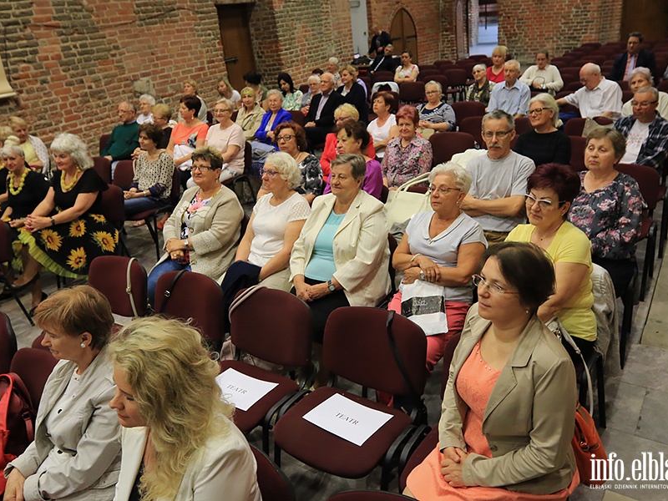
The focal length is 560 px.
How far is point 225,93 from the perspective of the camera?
30.0 feet

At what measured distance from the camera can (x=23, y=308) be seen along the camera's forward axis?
14.8ft

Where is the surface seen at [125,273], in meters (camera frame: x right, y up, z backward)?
(-1.28, -0.14, -3.48)

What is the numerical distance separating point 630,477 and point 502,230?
1645 mm

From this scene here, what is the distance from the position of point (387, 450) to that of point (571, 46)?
15371 millimetres

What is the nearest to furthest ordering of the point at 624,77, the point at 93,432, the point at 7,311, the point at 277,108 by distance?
the point at 93,432
the point at 7,311
the point at 277,108
the point at 624,77

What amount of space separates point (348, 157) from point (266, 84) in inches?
324

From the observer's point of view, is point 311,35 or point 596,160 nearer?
point 596,160

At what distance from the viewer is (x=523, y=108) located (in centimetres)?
648

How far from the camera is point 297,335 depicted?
270 cm

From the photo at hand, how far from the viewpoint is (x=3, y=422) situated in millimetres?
2368

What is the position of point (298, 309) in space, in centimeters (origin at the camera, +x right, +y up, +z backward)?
(-17, -28, -271)

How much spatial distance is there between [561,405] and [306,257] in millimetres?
1999

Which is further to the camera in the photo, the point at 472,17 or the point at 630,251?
the point at 472,17

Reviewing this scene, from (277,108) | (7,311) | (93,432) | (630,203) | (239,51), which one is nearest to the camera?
(93,432)

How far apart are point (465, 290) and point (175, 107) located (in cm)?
748

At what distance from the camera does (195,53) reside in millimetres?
9484

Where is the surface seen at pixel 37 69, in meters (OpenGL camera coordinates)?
(-3.76, 2.30, -7.21)

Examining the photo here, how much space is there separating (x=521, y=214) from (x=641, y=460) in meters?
1.61

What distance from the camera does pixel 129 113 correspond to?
669 cm

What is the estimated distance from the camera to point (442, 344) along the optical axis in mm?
2766

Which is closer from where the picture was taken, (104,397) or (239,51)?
(104,397)

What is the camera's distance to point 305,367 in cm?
280
